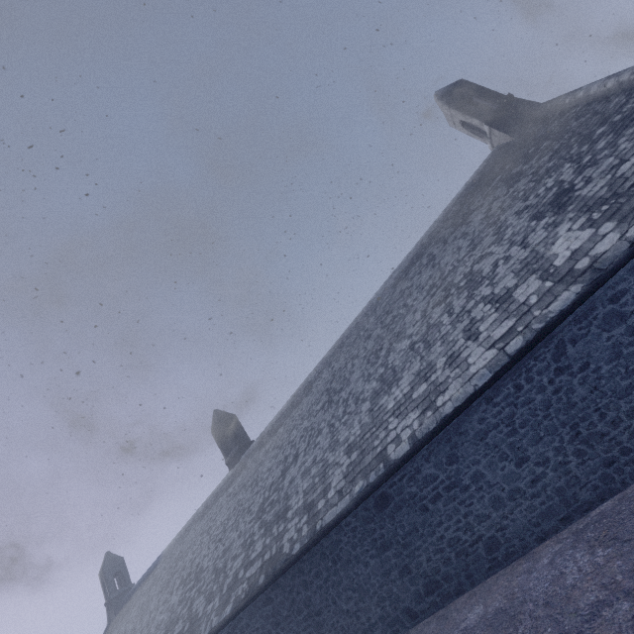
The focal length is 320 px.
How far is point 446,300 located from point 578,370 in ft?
13.9

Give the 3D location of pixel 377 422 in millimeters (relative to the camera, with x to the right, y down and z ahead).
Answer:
(1853, 3209, 9641)

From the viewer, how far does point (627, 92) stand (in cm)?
831

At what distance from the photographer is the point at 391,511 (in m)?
8.17

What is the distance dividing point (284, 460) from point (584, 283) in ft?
41.5

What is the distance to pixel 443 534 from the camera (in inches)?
294

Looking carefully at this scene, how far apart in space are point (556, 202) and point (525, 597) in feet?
28.7

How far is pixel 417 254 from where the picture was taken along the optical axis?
1431 cm

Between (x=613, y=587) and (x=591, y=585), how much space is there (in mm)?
389

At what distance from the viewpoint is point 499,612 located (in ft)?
18.4

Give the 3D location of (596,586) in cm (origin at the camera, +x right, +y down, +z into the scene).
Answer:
(392, 379, 445)

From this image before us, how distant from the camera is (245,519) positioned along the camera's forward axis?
14383 mm

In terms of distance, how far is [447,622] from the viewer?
263 inches

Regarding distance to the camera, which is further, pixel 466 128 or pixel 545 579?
pixel 466 128

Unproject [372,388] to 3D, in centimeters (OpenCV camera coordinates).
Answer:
(194, 248, 1096)

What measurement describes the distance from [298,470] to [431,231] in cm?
1165

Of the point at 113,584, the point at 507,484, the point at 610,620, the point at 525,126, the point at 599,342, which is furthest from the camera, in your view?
the point at 113,584

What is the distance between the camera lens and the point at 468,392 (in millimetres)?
7270

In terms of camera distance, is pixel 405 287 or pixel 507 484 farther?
pixel 405 287

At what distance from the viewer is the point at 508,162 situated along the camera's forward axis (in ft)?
38.1

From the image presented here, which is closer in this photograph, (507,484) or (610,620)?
(610,620)

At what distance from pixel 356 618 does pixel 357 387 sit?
21.1ft

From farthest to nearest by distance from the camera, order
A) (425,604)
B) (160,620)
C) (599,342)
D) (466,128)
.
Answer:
(160,620) → (466,128) → (425,604) → (599,342)
